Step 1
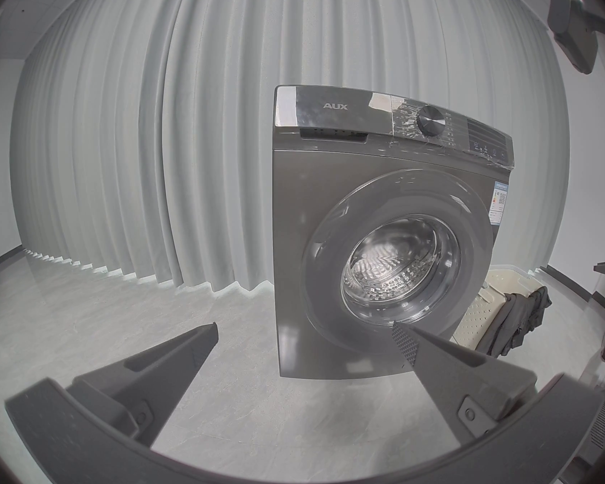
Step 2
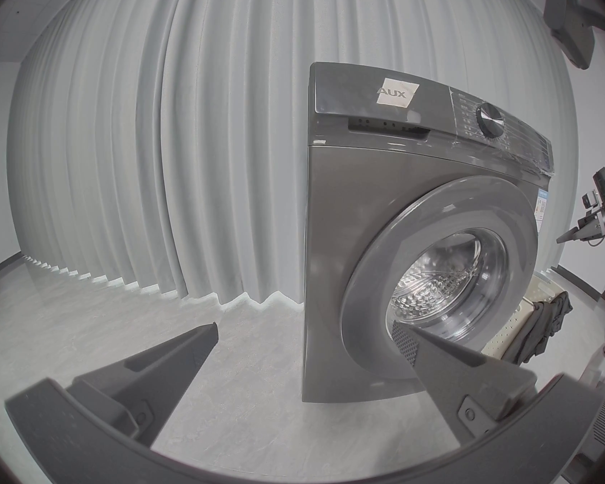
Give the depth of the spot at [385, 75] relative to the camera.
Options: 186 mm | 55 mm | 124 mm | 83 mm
186 mm
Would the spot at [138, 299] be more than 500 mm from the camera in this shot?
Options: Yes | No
Yes
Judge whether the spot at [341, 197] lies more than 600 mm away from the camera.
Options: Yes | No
No
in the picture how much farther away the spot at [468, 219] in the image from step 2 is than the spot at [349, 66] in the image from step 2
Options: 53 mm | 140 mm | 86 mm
53 mm
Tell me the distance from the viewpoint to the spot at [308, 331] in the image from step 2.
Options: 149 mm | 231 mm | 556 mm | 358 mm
358 mm
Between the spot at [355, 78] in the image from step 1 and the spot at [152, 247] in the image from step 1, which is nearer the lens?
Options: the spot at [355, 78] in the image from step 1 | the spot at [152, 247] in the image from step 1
the spot at [355, 78] in the image from step 1
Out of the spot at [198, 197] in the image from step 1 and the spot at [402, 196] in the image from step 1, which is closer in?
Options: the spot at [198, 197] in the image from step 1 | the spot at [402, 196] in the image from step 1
the spot at [402, 196] in the image from step 1
